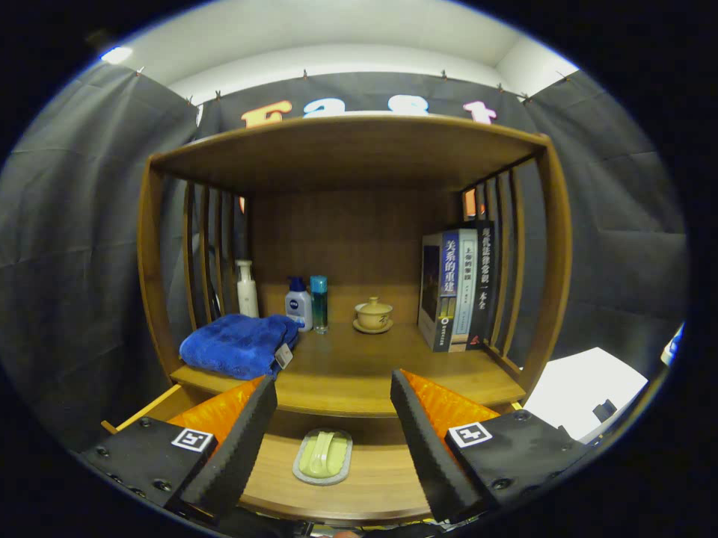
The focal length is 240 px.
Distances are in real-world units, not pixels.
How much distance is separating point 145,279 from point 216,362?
0.18 metres

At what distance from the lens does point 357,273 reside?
64.2 cm

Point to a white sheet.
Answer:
(585, 388)

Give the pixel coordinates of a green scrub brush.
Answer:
(322, 456)

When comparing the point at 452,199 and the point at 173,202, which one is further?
the point at 173,202

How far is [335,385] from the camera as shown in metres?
0.33

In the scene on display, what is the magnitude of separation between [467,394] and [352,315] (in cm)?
41.2

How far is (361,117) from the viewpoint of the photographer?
243mm

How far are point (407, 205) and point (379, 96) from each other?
83.7 cm

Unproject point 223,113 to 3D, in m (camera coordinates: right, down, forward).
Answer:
(-0.707, -1.006, 0.923)

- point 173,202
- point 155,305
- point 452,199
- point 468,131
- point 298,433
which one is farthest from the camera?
point 173,202

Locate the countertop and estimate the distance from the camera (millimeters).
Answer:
(364,376), 359 millimeters

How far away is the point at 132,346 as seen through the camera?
61.6cm

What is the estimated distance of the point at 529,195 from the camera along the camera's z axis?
89.6cm

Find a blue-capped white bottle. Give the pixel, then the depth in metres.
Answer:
(298, 302), 0.557 metres

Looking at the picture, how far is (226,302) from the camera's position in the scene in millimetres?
497

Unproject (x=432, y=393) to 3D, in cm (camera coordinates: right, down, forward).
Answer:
(4.0, 7.3, 10.8)

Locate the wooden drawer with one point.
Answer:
(372, 486)

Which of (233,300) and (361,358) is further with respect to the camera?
(233,300)

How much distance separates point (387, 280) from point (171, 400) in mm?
575

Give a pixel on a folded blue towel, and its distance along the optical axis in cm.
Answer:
[238,344], 34.1 cm

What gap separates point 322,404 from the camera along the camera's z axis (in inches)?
10.89

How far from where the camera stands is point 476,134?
25.5 cm
